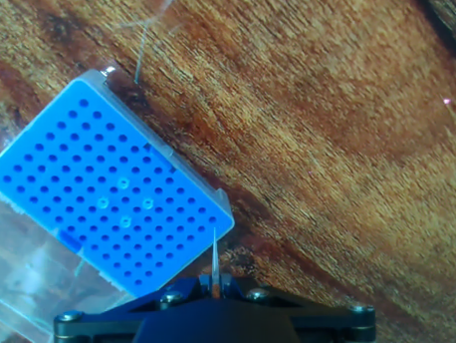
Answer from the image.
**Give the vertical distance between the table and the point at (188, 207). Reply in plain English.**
Its height is 3.3 cm.

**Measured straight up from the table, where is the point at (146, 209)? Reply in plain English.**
It's 3.3 cm up.

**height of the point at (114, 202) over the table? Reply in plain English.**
It's 3.3 cm up.

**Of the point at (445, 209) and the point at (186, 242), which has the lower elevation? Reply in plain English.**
It's the point at (445, 209).

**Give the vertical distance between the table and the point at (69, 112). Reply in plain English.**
Its height is 3.4 cm.

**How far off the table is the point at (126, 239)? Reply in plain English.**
It's 3.3 cm up.

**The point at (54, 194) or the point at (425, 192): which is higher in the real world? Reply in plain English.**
The point at (54, 194) is higher.

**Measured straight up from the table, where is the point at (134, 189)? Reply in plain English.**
Its height is 3.3 cm.

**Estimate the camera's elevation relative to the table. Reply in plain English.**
The camera is at 27.0 cm.

